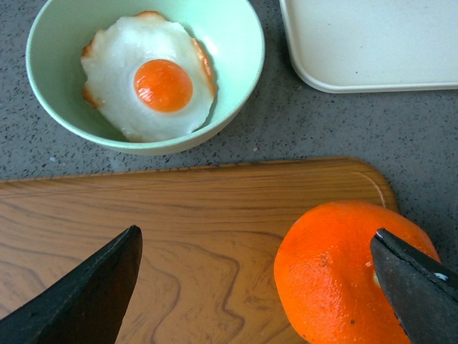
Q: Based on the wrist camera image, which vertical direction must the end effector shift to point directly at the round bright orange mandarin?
down
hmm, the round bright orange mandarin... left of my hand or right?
right
